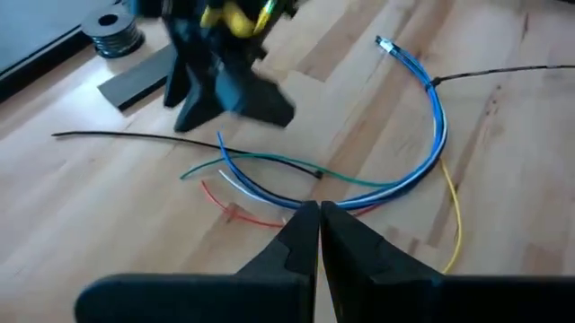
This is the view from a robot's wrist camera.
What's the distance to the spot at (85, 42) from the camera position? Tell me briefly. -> Maybe 40.1cm.
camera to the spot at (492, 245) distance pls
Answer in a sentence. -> I'd estimate 25.4cm.
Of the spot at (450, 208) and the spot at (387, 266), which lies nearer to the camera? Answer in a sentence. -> It's the spot at (387, 266).
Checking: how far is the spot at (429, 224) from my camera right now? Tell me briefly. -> Roughly 26.5cm.
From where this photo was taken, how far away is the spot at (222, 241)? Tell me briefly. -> 25.8cm.
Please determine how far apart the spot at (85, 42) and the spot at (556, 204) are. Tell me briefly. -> About 58.9cm apart.
